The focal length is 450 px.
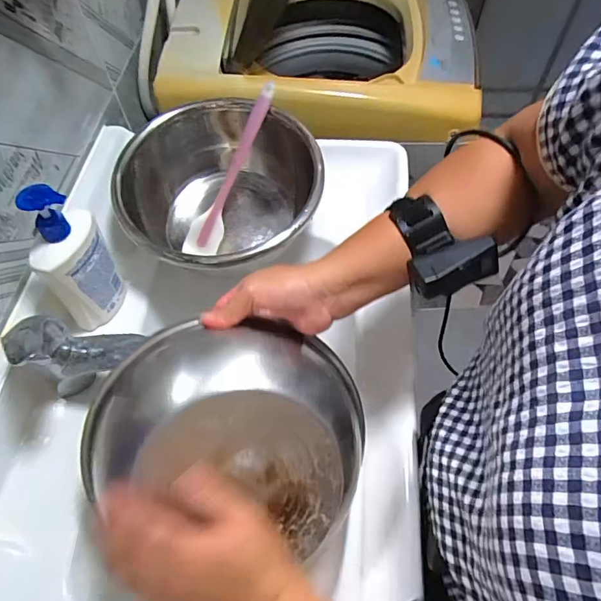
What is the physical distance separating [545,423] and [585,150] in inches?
6.80

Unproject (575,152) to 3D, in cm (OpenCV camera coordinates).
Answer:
(17.2, -9.2, 28.7)

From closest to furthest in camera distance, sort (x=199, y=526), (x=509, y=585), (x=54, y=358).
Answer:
(x=509, y=585) < (x=199, y=526) < (x=54, y=358)

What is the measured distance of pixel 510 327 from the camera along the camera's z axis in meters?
0.274

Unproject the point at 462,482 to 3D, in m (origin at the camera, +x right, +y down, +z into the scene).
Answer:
(0.107, 0.122, 0.296)

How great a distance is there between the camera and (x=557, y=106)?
30.1 cm

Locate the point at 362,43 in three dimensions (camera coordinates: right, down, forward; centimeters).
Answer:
(14.6, -61.4, 109.9)

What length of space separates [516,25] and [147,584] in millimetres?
1505

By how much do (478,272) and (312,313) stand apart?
0.138 metres

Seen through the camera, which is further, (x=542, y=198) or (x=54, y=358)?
(x=54, y=358)

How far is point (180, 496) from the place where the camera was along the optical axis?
33.1cm

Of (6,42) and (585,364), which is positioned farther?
(6,42)

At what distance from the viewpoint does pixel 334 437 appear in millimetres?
369

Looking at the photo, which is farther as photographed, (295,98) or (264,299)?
(295,98)

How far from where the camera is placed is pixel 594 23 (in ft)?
4.122

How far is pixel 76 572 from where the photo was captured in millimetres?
455

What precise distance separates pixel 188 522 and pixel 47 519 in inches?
10.26

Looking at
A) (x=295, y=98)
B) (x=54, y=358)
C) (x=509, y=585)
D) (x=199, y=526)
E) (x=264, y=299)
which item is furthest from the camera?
(x=295, y=98)

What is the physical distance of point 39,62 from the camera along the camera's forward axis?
1.826ft

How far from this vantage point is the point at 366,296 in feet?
1.291

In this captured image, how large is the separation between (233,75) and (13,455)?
62.9 cm

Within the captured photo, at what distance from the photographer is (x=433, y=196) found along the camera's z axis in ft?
1.247

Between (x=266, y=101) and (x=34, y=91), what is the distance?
0.288 metres
